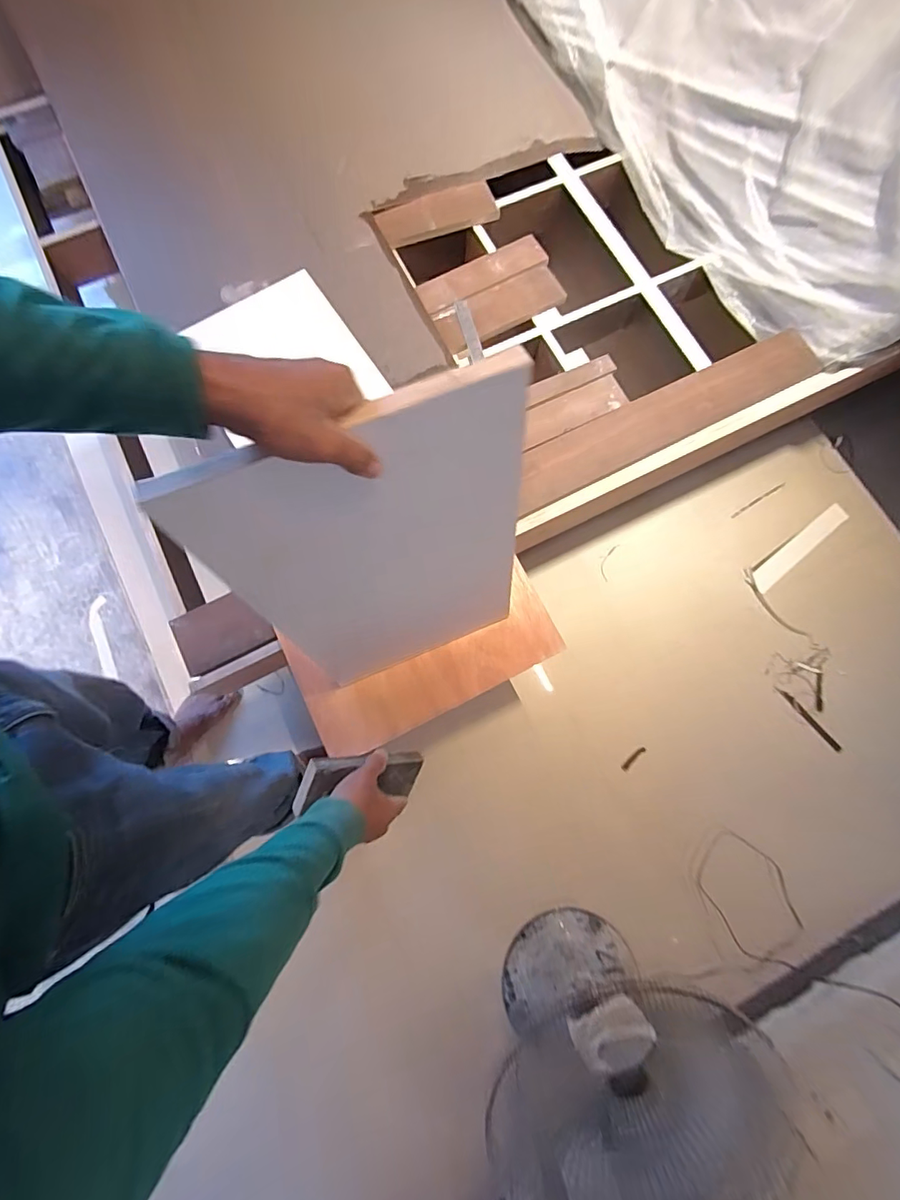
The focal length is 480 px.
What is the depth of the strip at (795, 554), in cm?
126.8
